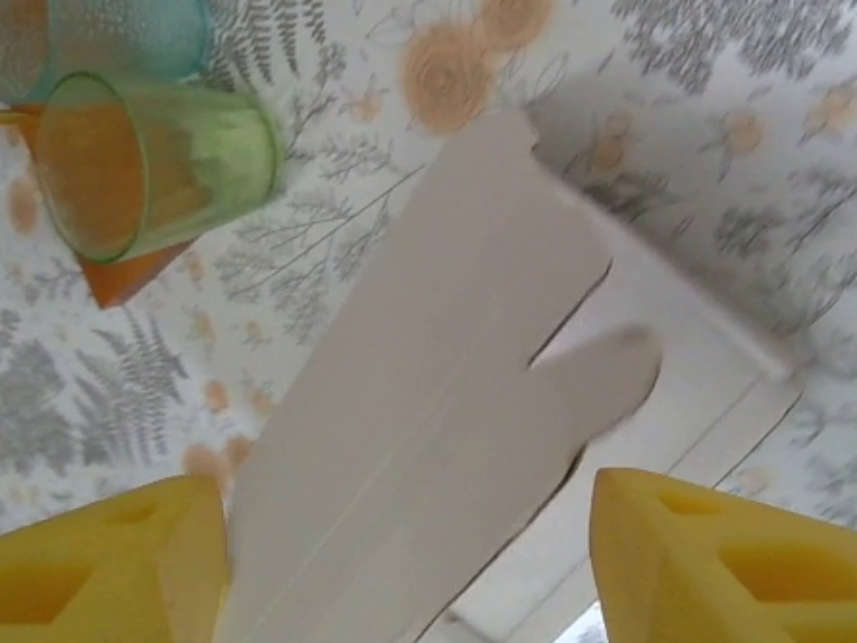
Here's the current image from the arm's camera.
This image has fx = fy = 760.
Operator: If you slide a card upward over the picture from the bottom, which of the teal cup at x=76, y=10 or the green cup at x=153, y=156 disappears sooner?
Robot: The green cup.
Operator: Imagine wiping the image blank with a sideways stroke beginning at the right border. Does the teal cup at x=76, y=10 vanish ahead of the centre point?
Robot: No.
Operator: Which vertical rule-of-thirds line is the green cup at x=153, y=156 farther from: right or left?
Robot: Right.
Operator: From the camera's view, which way, left or right, would the gripper need to slide to meet the green cup at x=153, y=156?
Robot: Left.
